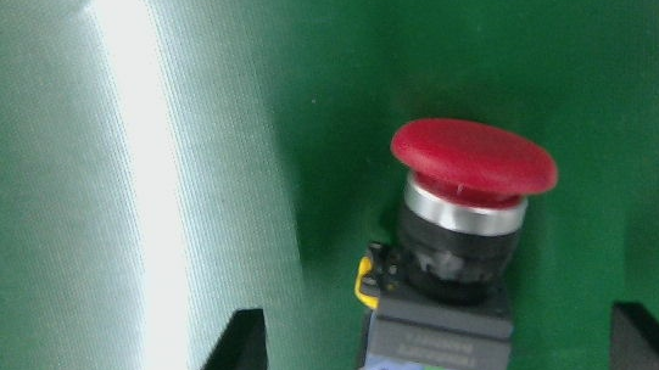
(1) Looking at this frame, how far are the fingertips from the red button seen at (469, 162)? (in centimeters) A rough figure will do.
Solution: 6 cm
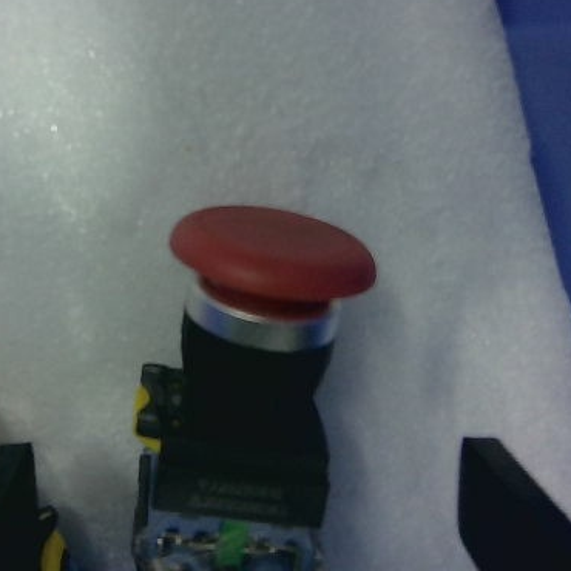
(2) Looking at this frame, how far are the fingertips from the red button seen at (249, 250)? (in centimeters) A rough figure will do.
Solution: 6 cm
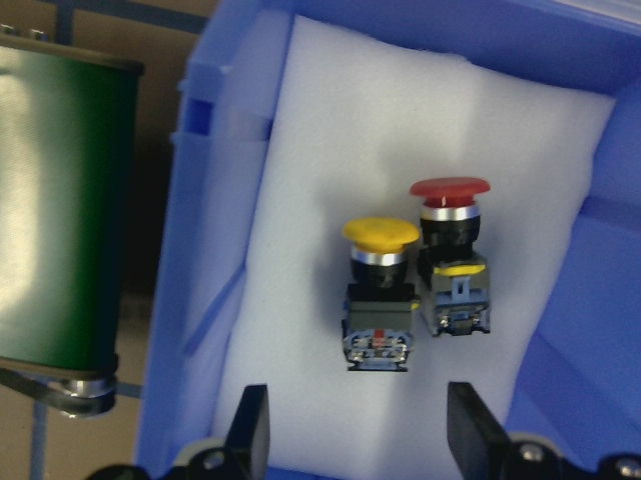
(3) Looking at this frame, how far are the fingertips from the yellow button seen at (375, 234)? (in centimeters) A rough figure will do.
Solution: 9 cm
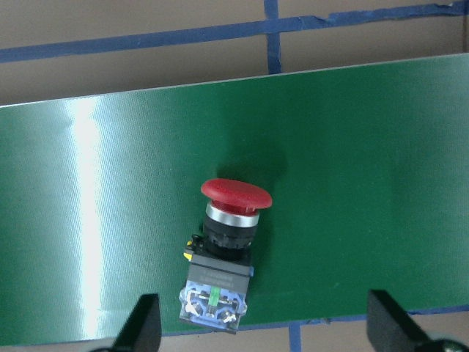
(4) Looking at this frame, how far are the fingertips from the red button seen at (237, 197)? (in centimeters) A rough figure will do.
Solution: 5 cm
